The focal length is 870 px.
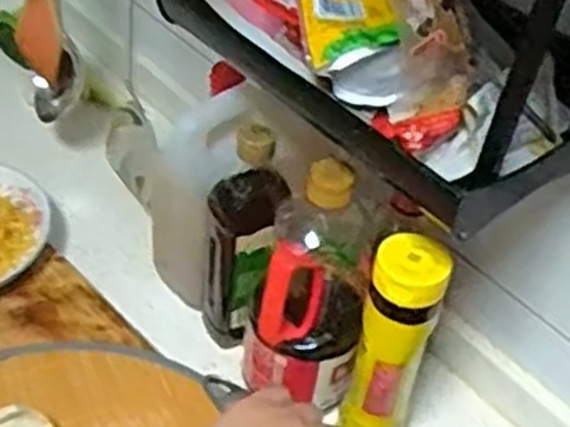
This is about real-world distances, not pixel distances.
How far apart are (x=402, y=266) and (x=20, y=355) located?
36.4cm

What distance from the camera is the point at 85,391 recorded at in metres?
0.772

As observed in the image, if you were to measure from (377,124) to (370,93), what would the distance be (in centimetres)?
3.3

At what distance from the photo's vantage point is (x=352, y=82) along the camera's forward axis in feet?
1.864

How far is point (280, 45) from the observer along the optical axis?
58.6cm

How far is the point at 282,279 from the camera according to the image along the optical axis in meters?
0.696

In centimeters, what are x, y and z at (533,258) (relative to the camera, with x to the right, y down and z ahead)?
(19.8, 3.6, 73.1)

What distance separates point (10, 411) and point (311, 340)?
25.9 cm

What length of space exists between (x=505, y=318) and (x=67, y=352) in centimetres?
38.7

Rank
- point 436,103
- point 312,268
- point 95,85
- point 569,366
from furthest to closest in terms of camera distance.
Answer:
point 95,85 > point 569,366 > point 312,268 > point 436,103

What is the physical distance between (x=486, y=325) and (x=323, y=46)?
1.105ft

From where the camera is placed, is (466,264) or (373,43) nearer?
(373,43)

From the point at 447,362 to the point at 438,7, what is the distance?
398 mm

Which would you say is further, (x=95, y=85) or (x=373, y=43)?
(x=95, y=85)

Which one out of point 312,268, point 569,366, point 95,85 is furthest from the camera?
point 95,85

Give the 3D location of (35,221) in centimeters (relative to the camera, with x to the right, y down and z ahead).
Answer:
(-25.5, 0.8, 87.2)

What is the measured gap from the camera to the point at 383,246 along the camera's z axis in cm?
65.5

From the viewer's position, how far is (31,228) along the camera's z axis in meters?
0.863

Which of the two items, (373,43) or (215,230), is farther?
(215,230)

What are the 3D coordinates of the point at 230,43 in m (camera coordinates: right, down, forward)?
(-0.044, -0.136, 0.700)

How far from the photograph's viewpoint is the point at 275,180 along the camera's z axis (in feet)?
2.471

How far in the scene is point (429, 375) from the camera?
2.694 feet

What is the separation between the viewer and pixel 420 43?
50.7 centimetres
